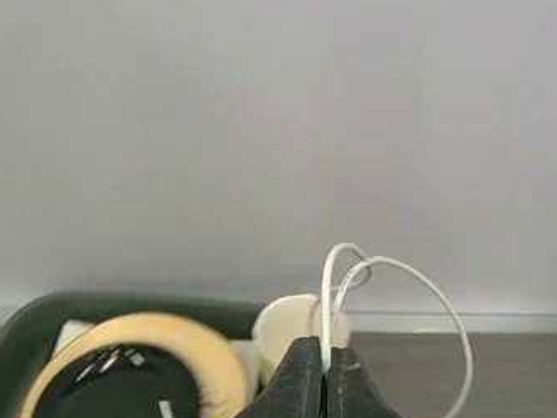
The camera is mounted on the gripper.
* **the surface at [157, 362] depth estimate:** 60 cm
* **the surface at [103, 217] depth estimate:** 65 cm
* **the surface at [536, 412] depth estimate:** 62 cm
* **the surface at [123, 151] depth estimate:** 59 cm
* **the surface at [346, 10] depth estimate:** 48 cm
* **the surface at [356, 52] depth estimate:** 50 cm
